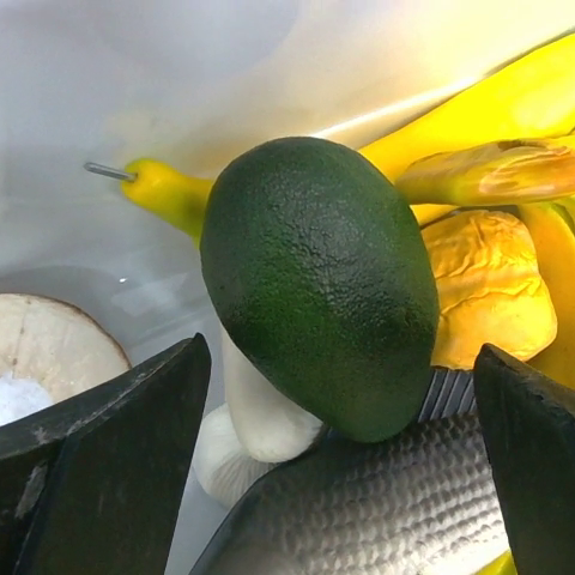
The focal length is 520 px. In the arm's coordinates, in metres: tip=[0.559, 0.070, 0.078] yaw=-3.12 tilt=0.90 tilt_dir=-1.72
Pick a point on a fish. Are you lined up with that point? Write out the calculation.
Fish: pixel (381, 508)
Where the gripper would land, going straight down: (338, 357)
Error right in the picture ≈ 0.016 m
Error up in the picture ≈ -0.049 m
Picture right, in the arm's axes = (cos(yaw), sin(yaw)) = (cos(-3.12), sin(-3.12)) = (-1.000, -0.022)
Picture up, in the arm's axes = (-sin(yaw), cos(yaw)) = (0.022, -1.000)
Move = error right × picture right + error up × picture up = 0.016 × (-1.000, -0.022) + (-0.049) × (0.022, -1.000) = (-0.017, 0.049) m
Target = tip + move = (0.559, 0.070) + (-0.017, 0.049) = (0.542, 0.119) m
Length of the move = √((-0.017)² + 0.049²) = 0.052 m
Lined up (within 0.02 m)? 0.052 ≥ 0.02, so no
